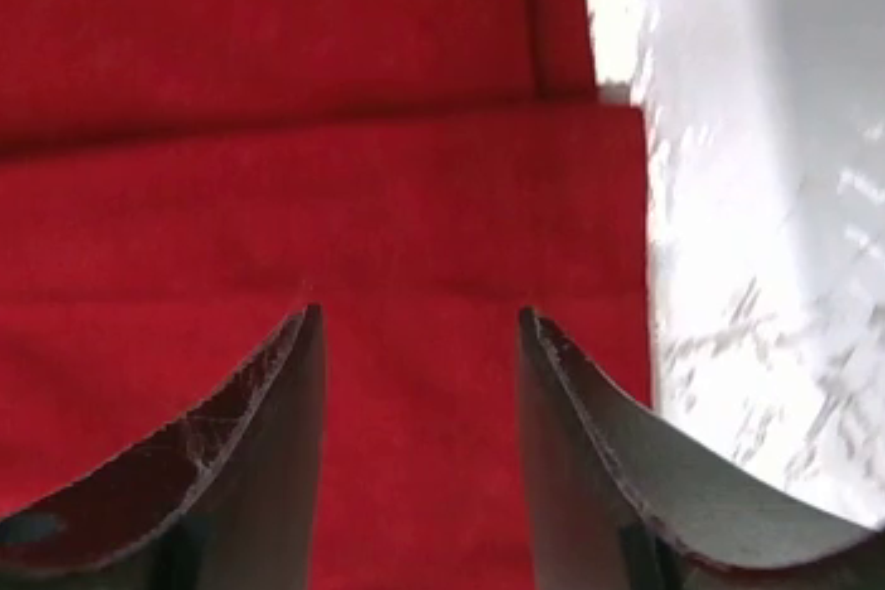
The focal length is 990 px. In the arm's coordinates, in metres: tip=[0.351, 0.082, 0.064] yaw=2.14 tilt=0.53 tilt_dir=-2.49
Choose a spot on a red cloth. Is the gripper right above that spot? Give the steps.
Red cloth: at (107, 3)
Spot straight below the gripper: (430, 226)
Gap right in the picture ≈ -0.060 m
Gap up in the picture ≈ 0.044 m
Picture right, in the arm's axes = (cos(yaw), sin(yaw)) = (cos(2.14), sin(2.14)) = (-0.539, 0.842)
Picture up, in the arm's axes = (-sin(yaw), cos(yaw)) = (-0.842, -0.539)
Move = gap right × picture right + gap up × picture up = -0.060 × (-0.539, 0.842) + 0.044 × (-0.842, -0.539) = (-0.005, -0.074) m
New position = tip + move = (0.351, 0.082) + (-0.005, -0.074) = (0.346, 0.008) m
Distance to move = √((-0.005)² + (-0.074)²) = 0.074 m
Lined up (within 0.02 m)? 0.074 ≥ 0.02, so no
